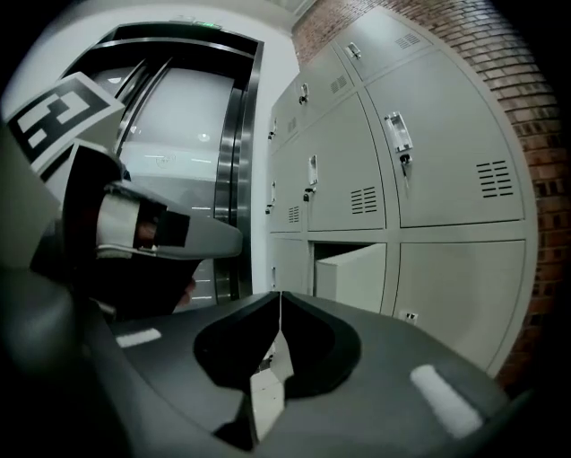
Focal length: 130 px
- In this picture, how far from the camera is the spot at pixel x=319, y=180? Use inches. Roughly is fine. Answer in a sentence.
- The camera is separated from the spot at pixel x=319, y=180 by 17 in.
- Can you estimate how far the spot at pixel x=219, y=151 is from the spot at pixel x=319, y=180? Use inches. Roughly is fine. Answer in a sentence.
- Taking depth into account, the spot at pixel x=319, y=180 and the spot at pixel x=219, y=151 are 31 in apart.
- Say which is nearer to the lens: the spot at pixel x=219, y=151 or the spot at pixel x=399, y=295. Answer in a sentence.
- Weighing the spot at pixel x=219, y=151 against the spot at pixel x=399, y=295 for camera distance, the nearer is the spot at pixel x=399, y=295.
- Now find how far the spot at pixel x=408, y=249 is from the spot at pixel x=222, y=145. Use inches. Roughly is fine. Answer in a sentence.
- A straight line from the spot at pixel x=222, y=145 to the spot at pixel x=408, y=249 would be 44 in long.
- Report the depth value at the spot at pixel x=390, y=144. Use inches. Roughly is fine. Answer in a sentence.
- In this image, the depth of the spot at pixel x=390, y=144 is roughly 9 in.
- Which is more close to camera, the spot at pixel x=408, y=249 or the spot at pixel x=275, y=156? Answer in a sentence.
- Comparing the spot at pixel x=408, y=249 and the spot at pixel x=275, y=156, the smaller distance from the camera belongs to the spot at pixel x=408, y=249.
